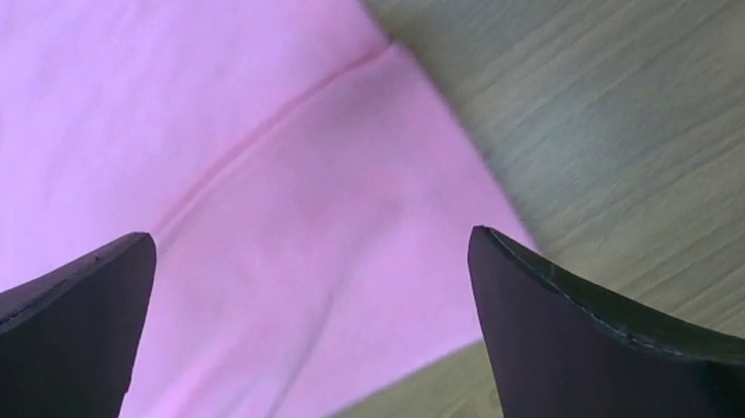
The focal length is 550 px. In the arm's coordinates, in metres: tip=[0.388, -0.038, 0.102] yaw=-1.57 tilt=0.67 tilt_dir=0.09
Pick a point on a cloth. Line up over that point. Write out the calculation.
Cloth: pixel (129, 45)
Spot straight below the gripper: (330, 178)
Gap right in the picture ≈ -0.079 m
Gap up in the picture ≈ 0.054 m
Picture right, in the arm's axes = (cos(yaw), sin(yaw)) = (cos(-1.57), sin(-1.57)) = (0.001, -1.000)
Picture up, in the arm's axes = (-sin(yaw), cos(yaw)) = (1.000, 0.001)
Move = gap right * picture right + gap up * picture up = -0.079 * (0.001, -1.000) + 0.054 * (1.000, 0.001) = (0.054, 0.079) m
Goal = tip + move = (0.388, -0.038) + (0.054, 0.079) = (0.442, 0.041) m
Distance to move = sqrt(0.054^2 + 0.079^2) = 0.096 m
Lined up before the move (within 0.02 m)? 0.096 >= 0.02, so no
